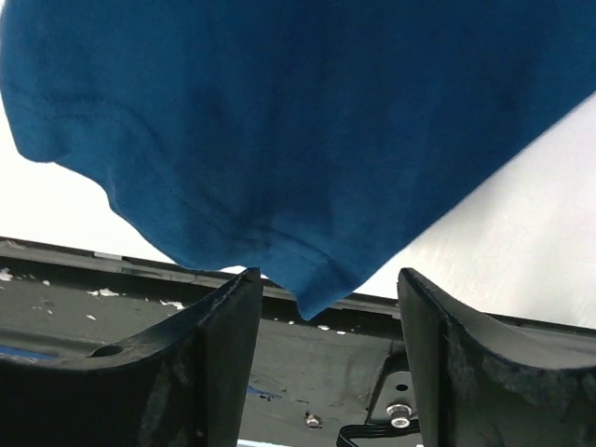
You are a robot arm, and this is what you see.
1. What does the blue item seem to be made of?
Soft woven or knit fabric.
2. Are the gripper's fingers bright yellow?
No, they're black.
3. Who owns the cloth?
The photo doesn't show who owns it.
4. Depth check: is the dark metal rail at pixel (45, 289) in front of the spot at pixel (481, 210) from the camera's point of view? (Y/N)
N
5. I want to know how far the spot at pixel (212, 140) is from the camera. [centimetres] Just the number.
14.6
